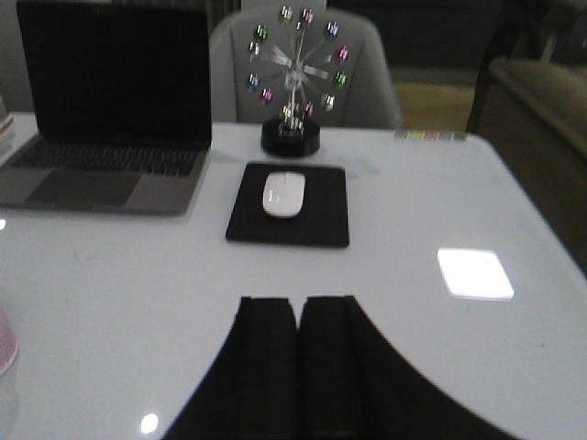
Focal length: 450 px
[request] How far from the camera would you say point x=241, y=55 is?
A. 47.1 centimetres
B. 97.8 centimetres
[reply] B. 97.8 centimetres
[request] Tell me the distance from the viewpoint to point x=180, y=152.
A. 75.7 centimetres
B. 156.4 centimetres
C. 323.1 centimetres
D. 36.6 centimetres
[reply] A. 75.7 centimetres
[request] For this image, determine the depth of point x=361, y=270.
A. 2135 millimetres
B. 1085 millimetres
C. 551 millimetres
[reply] C. 551 millimetres
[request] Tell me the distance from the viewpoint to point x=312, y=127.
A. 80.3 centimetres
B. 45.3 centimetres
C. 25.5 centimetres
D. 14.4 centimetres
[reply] A. 80.3 centimetres
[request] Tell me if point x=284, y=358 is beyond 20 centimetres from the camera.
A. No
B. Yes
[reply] A. No
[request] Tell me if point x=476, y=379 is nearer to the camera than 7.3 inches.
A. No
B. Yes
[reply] A. No
